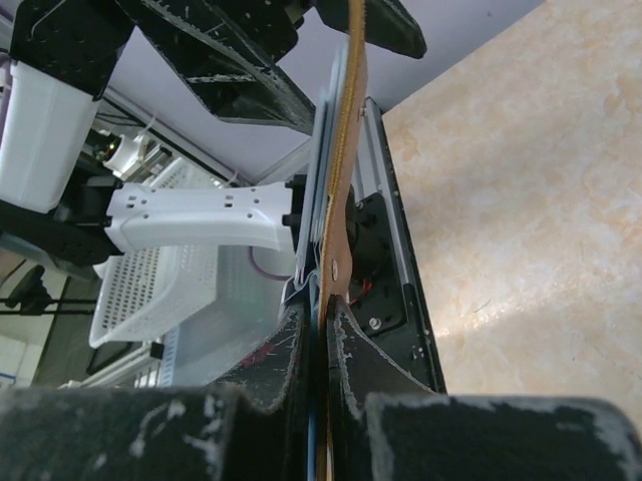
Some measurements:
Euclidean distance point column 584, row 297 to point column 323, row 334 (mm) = 347
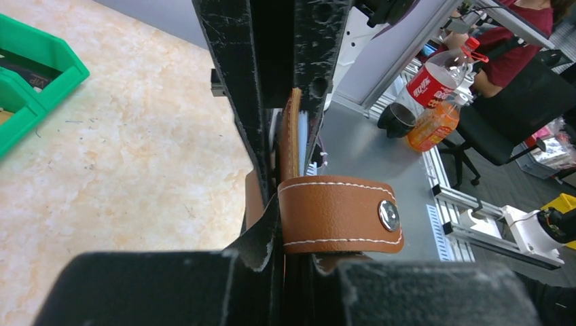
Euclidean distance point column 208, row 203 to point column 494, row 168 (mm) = 3373
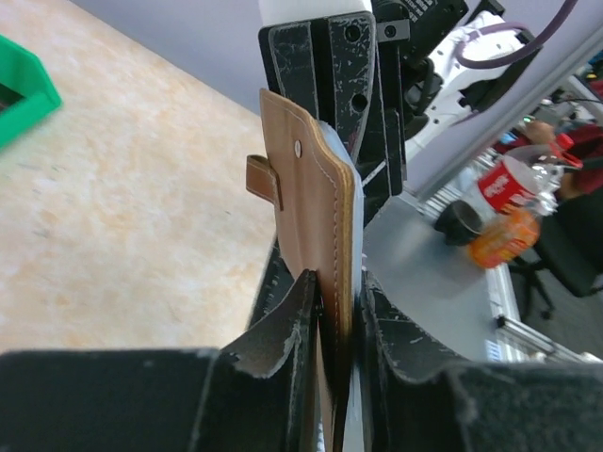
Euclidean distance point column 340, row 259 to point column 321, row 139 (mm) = 37
